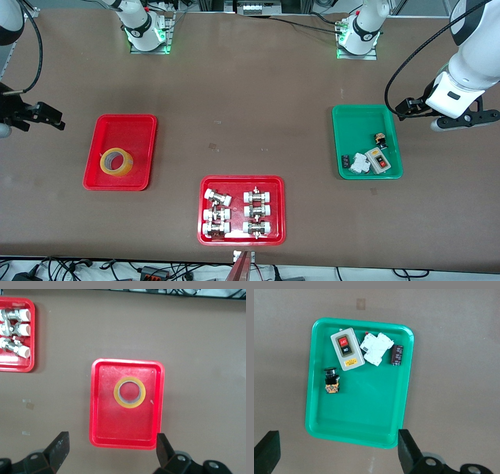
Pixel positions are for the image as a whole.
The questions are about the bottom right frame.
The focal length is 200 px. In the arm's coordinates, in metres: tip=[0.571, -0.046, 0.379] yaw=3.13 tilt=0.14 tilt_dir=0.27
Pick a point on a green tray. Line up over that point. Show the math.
Green tray: pixel (356, 412)
Where the gripper would land: (367, 362)
Gap right in the image ≈ -0.033 m
Gap up in the image ≈ -0.139 m
Image right, in the arm's axes = (cos(yaw), sin(yaw)) = (cos(3.13), sin(3.13)) = (-1.000, 0.012)
Image up, in the arm's axes = (-sin(yaw), cos(yaw)) = (-0.012, -1.000)
Move = gap right × image right + gap up × image up = -0.033 × (-1.000, 0.012) + (-0.139) × (-0.012, -1.000) = (0.035, 0.139) m
Goal = tip + move = (0.571, -0.046) + (0.035, 0.139) = (0.606, 0.093) m
Distance to move = √(0.035² + 0.139²) = 0.143 m
Lined up already (within 0.02 m)? 0.143 ≥ 0.02, so no
